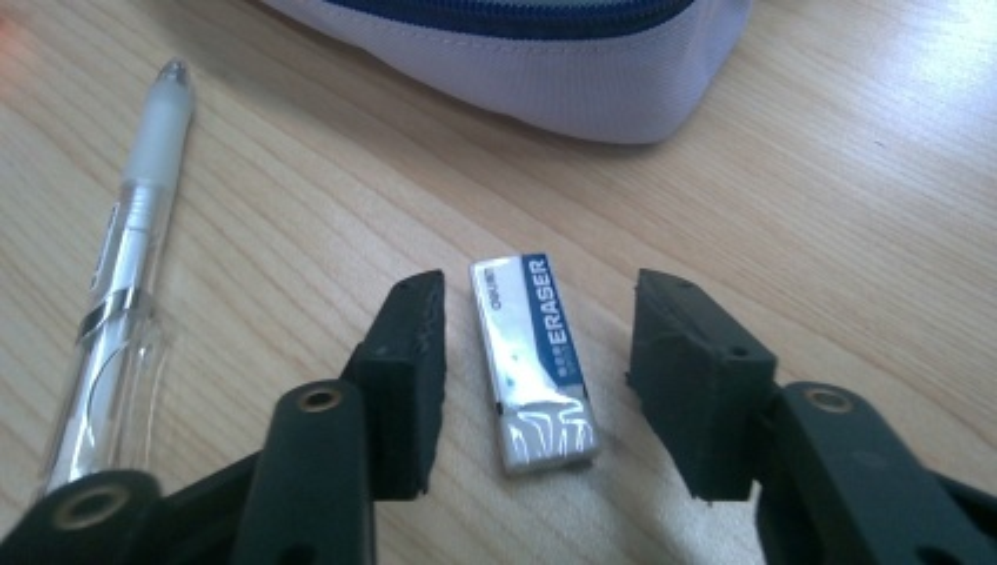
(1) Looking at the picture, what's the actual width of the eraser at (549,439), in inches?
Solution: 0.7 in
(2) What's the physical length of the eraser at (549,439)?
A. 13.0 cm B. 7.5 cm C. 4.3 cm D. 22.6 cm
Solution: C. 4.3 cm
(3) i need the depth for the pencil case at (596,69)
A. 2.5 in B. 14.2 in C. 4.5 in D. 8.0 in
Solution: C. 4.5 in
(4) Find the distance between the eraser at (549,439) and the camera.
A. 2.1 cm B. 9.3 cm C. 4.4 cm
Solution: B. 9.3 cm
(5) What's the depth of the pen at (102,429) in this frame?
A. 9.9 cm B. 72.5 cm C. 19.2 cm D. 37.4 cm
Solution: A. 9.9 cm
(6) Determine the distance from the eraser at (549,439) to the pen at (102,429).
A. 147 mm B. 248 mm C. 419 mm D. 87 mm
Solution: D. 87 mm
